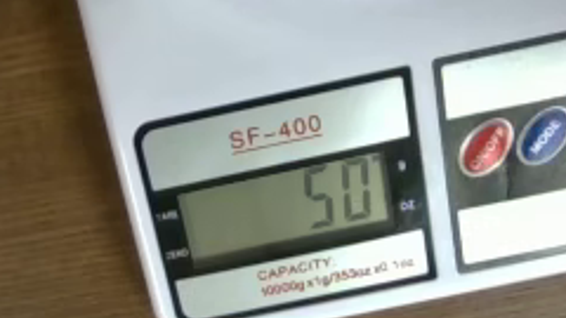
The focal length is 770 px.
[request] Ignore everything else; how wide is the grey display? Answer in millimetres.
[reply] 18 millimetres
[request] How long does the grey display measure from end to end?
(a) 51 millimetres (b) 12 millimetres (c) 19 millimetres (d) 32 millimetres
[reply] (a)
